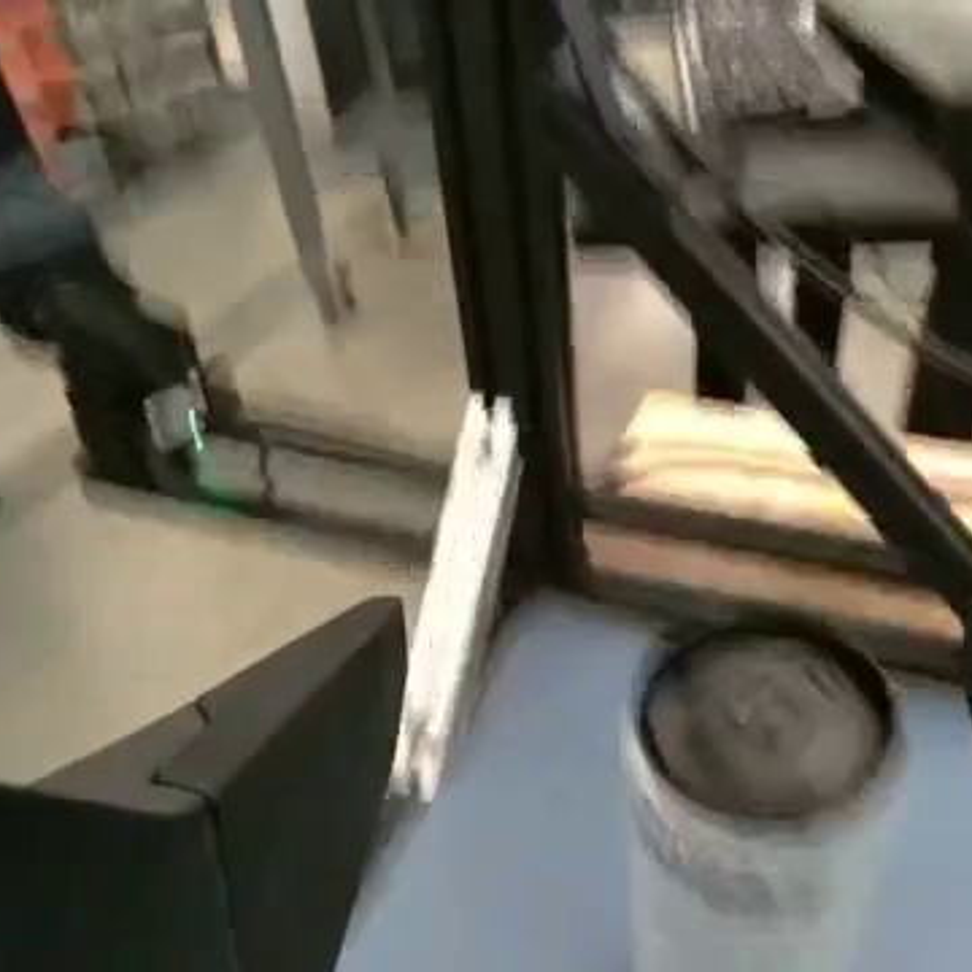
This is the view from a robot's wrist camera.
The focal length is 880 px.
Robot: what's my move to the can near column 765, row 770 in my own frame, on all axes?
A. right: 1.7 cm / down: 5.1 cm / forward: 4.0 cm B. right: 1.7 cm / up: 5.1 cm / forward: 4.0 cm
A.
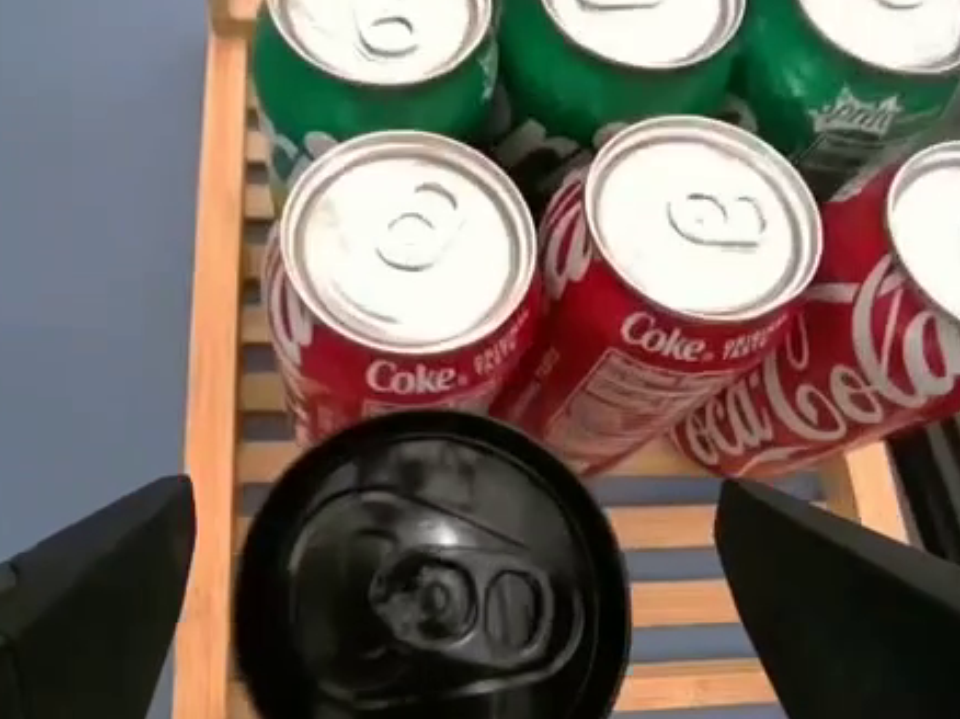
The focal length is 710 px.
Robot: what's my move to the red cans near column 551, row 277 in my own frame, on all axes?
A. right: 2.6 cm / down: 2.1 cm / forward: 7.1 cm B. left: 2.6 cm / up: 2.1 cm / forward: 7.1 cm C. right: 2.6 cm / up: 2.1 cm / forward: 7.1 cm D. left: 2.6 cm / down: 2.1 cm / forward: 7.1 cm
C.
